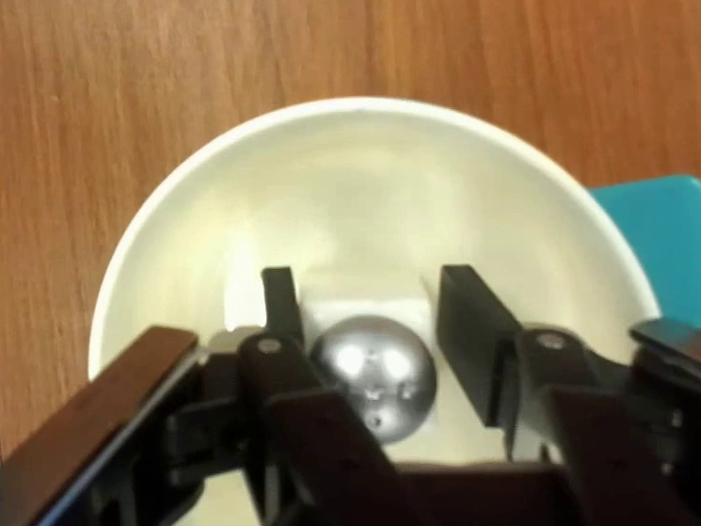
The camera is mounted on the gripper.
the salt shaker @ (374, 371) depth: 144 millimetres
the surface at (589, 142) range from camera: 213 millimetres
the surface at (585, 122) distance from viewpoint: 213 millimetres
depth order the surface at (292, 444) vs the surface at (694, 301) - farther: the surface at (694, 301)
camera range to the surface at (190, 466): 117 millimetres
